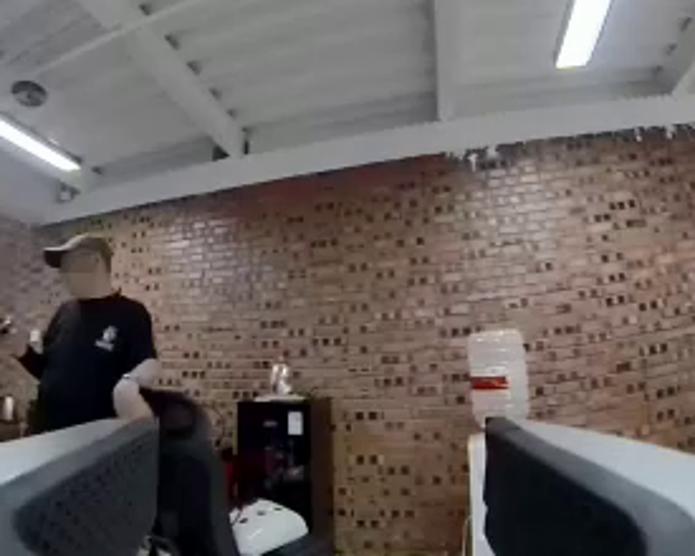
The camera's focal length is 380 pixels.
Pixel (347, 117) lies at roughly 257 cm from the camera.
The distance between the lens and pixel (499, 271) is 211 cm.
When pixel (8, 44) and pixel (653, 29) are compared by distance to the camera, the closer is pixel (8, 44).
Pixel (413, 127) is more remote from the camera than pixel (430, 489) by 43 cm.
